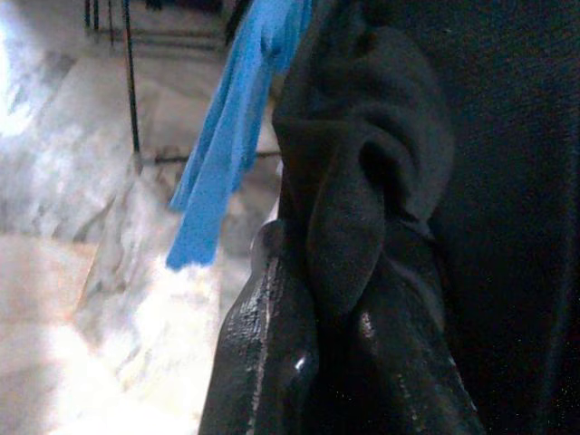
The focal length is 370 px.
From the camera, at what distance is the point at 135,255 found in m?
0.896

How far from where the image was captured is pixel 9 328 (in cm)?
72.0

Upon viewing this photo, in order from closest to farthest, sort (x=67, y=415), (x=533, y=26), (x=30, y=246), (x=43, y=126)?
(x=533, y=26) < (x=67, y=415) < (x=30, y=246) < (x=43, y=126)

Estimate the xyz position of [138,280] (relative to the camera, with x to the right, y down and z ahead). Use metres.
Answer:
(-0.362, 0.146, 0.859)

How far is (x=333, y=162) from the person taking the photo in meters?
0.065

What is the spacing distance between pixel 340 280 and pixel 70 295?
2.935ft

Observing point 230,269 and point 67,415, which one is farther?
point 230,269

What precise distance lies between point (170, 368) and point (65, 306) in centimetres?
26.2

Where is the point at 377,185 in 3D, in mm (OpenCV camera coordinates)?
(16, -6, 67)

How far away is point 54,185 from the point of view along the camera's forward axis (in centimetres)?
94.5

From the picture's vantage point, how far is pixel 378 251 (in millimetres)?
64

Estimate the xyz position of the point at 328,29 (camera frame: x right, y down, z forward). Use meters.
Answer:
(0.010, -0.050, 0.094)

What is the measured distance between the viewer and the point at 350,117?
7.9cm

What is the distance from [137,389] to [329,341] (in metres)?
0.794

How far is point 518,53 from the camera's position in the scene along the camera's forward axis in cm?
8.2

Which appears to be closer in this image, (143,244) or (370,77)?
(370,77)

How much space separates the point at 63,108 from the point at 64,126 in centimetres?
8.7

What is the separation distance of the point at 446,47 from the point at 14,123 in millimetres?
1272

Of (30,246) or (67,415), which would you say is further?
(30,246)

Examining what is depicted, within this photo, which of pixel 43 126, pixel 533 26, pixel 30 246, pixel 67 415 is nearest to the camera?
pixel 533 26

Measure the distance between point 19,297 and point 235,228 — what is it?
0.520m

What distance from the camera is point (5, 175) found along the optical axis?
3.014 feet

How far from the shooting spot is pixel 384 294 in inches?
2.40
